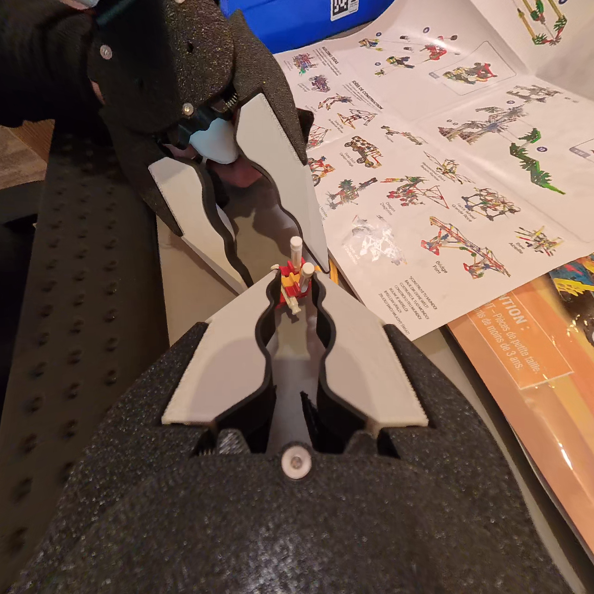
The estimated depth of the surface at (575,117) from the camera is 0.215 m.
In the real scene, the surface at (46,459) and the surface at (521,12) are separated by 0.538 m, point to point.
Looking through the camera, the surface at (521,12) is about 0.258 m away.
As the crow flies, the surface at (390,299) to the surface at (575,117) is 0.241 m.
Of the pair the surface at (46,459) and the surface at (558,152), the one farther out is the surface at (558,152).
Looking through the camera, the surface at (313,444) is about 0.143 m away.
